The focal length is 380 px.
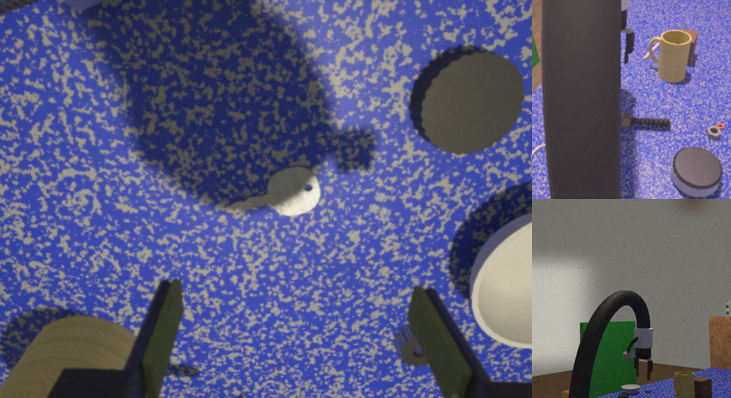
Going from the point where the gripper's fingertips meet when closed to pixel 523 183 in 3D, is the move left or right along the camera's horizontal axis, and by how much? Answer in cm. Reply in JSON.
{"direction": "right", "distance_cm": 12.4}

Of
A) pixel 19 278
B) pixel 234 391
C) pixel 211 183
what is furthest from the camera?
pixel 234 391

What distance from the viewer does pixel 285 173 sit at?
0.623 feet

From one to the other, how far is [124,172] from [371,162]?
0.406 ft

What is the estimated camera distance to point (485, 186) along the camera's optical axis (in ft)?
0.655

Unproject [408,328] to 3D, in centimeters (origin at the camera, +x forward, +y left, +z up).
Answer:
(23.2, -8.5, -7.8)

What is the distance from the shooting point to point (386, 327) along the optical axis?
9.31 inches

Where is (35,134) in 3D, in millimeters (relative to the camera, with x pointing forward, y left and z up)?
(182, 110, 31)

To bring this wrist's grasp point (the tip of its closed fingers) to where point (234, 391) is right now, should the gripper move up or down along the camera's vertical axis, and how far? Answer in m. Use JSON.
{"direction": "down", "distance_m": 0.100}

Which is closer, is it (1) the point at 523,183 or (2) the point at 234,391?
(1) the point at 523,183

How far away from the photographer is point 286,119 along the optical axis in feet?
0.599

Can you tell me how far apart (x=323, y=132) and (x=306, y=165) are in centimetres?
1.8

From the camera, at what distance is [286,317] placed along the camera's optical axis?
0.231 meters

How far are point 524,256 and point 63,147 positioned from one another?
0.815ft

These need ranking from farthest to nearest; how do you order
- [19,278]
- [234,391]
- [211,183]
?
[234,391], [19,278], [211,183]

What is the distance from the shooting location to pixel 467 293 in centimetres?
22.7

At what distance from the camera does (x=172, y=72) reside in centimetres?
17.2

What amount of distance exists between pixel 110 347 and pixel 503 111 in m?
0.231

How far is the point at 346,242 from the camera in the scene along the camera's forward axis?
211 millimetres

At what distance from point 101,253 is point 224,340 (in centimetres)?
9.1

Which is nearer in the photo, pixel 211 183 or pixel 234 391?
pixel 211 183

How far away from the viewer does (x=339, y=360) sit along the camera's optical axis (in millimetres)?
247

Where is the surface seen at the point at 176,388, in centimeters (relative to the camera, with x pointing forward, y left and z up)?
(25.3, 6.0, -12.6)

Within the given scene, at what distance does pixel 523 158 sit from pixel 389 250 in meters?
0.080

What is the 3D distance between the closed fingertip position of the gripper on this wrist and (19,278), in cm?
18.1

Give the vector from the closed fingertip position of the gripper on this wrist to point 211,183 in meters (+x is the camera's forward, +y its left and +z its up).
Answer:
(0.083, 0.037, 0.037)
